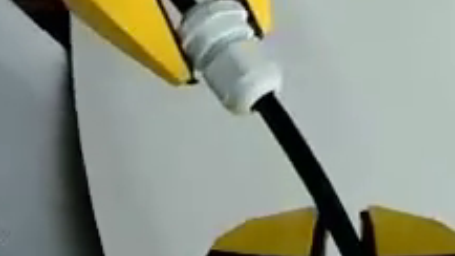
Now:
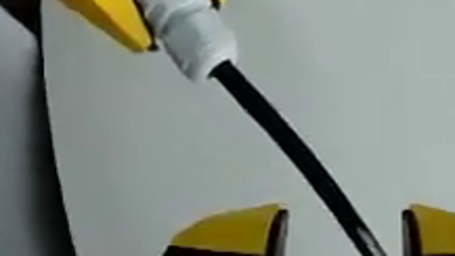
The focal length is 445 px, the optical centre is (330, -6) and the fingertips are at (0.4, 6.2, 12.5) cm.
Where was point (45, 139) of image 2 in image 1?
[74, 150]
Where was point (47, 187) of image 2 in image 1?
[77, 198]
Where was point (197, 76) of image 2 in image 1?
[239, 110]
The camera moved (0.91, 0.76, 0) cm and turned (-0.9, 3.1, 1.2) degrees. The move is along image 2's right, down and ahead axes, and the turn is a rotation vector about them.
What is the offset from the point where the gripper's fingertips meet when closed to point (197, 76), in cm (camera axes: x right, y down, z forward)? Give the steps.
Match in image 1: (239, 110)
Lens distortion: too large to triangulate
Depth ≈ 11.8 cm
Right of the camera ≈ -3.7 cm
Down from the camera ≈ 2.3 cm
Offset = (right, down, depth) - fingertips = (-3.7, 2.3, 11.8) - (0.4, 6.2, 12.5) = (-4.1, -3.9, -0.7) cm
Between the fingers? no
